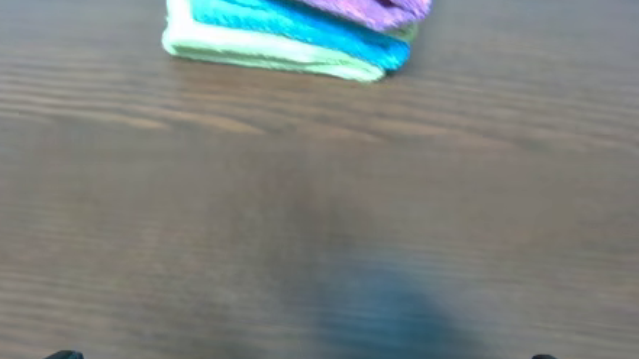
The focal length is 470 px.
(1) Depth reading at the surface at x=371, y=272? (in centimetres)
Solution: 23.7
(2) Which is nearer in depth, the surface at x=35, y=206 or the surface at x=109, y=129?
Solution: surface at x=35, y=206
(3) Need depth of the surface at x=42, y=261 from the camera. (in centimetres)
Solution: 23.0
